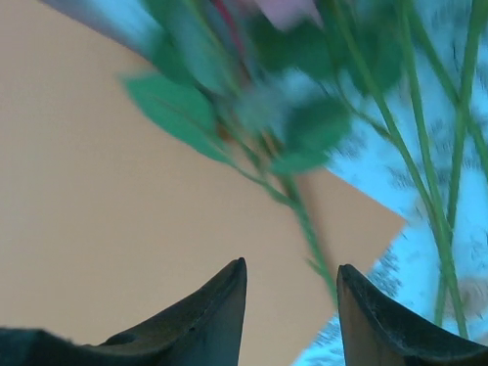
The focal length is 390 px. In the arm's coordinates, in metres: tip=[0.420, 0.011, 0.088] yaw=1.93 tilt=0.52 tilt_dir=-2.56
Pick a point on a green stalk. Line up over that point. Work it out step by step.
Green stalk: at (446, 257)
Spot straight below the gripper: (309, 207)
Gap right in the picture ≈ 0.080 m
Gap up in the picture ≈ -0.028 m
Picture right, in the arm's axes = (cos(yaw), sin(yaw)) = (cos(1.93), sin(1.93)) = (-0.352, 0.936)
Picture up, in the arm's axes = (-sin(yaw), cos(yaw)) = (-0.936, -0.352)
Move = gap right × picture right + gap up × picture up = 0.080 × (-0.352, 0.936) + (-0.028) × (-0.936, -0.352) = (-0.002, 0.085) m
Goal = tip + move = (0.420, 0.011) + (-0.002, 0.085) = (0.418, 0.096) m
Length of the move = √((-0.002)² + 0.085²) = 0.085 m
Lined up before moving (within 0.02 m)? 0.085 ≥ 0.02, so no
